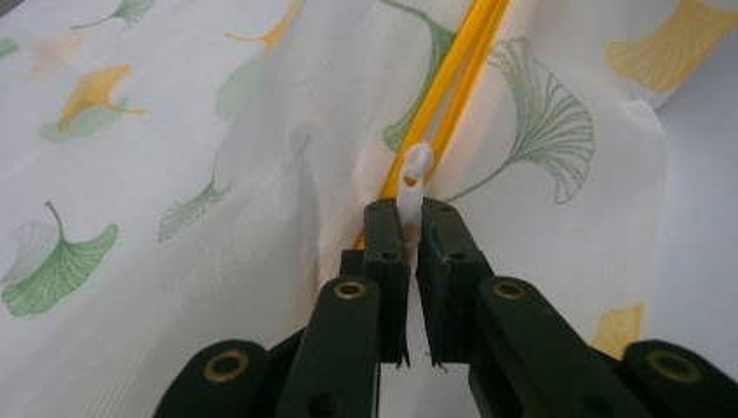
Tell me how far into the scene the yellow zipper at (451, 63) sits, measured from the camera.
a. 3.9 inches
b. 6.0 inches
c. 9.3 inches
a. 3.9 inches
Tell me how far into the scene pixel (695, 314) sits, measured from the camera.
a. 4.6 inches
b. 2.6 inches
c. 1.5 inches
a. 4.6 inches
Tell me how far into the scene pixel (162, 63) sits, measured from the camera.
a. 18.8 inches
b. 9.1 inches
b. 9.1 inches
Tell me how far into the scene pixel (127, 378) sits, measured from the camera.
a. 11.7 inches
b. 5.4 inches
b. 5.4 inches
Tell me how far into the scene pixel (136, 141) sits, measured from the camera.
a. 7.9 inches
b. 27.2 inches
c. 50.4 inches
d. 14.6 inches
a. 7.9 inches
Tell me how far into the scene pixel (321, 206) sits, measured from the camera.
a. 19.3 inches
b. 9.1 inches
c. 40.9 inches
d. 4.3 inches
d. 4.3 inches
